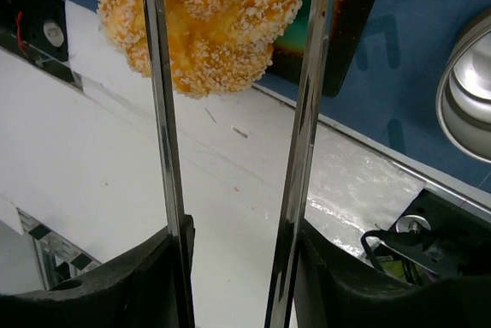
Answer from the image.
steel bowl pixel ... (488, 88)
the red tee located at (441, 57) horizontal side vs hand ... no red tee visible
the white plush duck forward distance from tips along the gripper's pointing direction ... not visible
